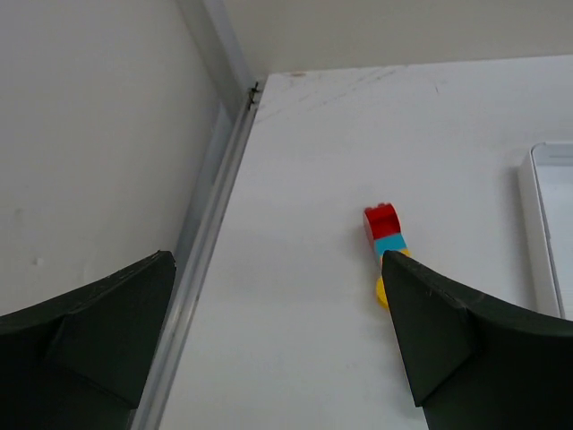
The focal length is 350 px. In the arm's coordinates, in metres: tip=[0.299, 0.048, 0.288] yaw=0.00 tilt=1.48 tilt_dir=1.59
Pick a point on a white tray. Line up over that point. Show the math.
White tray: at (546, 172)
Spot straight below the gripper: (340, 374)
Gap right in the picture ≈ 0.274 m
Gap up in the picture ≈ 0.215 m
Picture right, in the arm's axes = (cos(yaw), sin(yaw)) = (cos(0.00), sin(0.00)) = (1.000, 0.000)
Picture up, in the arm's axes = (-sin(yaw), cos(yaw)) = (0.000, 1.000)
Move = gap right × picture right + gap up × picture up = 0.274 × (1.000, 0.000) + 0.215 × (0.000, 1.000) = (0.274, 0.215) m
New position = tip + move = (0.299, 0.048) + (0.274, 0.215) = (0.573, 0.263) m
Distance to move = √(0.274² + 0.215²) = 0.348 m
Already lined up (within 0.02 m)? 0.348 ≥ 0.02, so no
